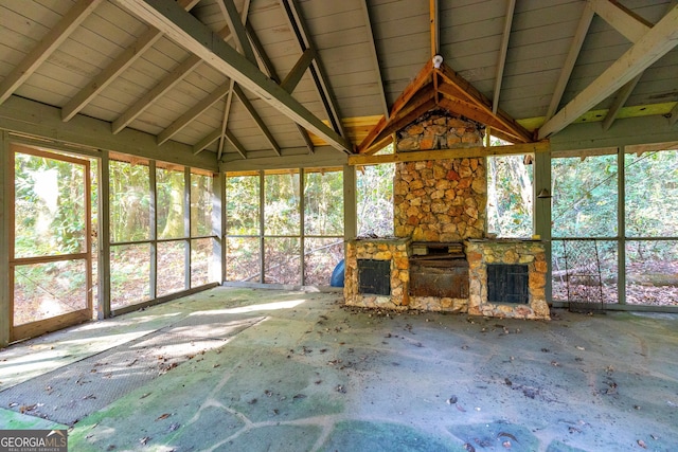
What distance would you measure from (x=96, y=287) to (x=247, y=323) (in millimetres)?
2607

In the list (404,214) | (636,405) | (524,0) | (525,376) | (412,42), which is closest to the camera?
(636,405)

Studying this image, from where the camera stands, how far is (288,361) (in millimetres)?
3143

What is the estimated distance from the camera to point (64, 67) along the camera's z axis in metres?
3.60

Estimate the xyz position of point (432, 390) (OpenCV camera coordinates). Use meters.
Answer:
(0.83, 1.46, 2.58)

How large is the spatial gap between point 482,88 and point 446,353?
155 inches

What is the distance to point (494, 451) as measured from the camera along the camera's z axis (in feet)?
6.14

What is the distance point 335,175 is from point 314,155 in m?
1.33

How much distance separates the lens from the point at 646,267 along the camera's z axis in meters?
5.99

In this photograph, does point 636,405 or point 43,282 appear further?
point 43,282

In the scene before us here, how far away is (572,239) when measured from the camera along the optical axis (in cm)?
498

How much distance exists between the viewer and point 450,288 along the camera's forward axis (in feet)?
16.0

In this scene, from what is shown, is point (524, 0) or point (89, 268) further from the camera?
point (89, 268)

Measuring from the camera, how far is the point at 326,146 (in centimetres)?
625

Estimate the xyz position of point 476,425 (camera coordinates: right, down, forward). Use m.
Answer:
(1.00, 1.46, 2.13)

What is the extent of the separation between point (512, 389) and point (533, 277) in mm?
2545

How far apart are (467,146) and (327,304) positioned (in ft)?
12.8

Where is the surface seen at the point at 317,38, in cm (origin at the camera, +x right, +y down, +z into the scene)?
(-30, -261, 405)

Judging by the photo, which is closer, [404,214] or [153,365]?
[153,365]

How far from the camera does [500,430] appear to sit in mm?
2070

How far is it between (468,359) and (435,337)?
0.66 metres

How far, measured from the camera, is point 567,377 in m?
2.77

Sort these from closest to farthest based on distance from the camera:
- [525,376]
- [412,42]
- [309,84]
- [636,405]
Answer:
[636,405] < [525,376] < [412,42] < [309,84]
